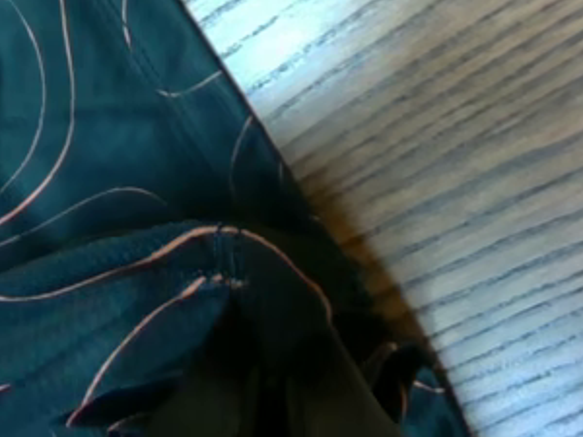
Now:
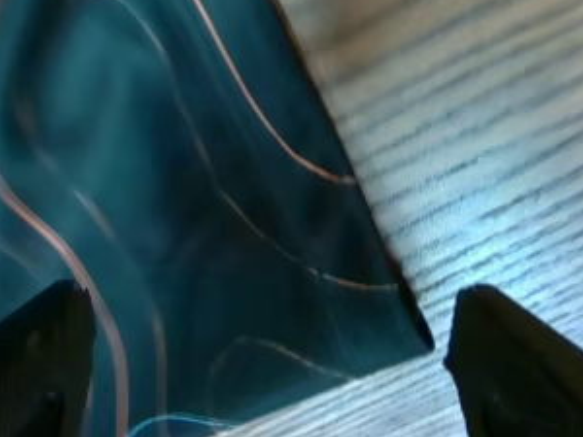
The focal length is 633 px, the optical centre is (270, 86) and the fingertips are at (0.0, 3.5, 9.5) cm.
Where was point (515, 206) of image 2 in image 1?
[582, 415]
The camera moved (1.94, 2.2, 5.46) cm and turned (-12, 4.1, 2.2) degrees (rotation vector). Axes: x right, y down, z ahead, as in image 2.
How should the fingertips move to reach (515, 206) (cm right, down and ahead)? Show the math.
Match in image 1: (582, 415)
Lens distortion: small, but the point shifts too little to triangulate reliably
Depth ≈ 14.2 cm
Right of the camera = (x - centre x) * depth / focal length = (515 - 270) * 14.2 / 633 = 5.5 cm
Down from the camera = (y - centre y) * depth / focal length = (206 - 86) * 14.2 / 633 = 2.7 cm
From the fingertips = (right, down, depth) - fingertips = (5.5, 2.7, 14.2) - (0.0, 3.5, 9.5) = (5.5, -0.8, 4.7) cm
Between the fingers? no
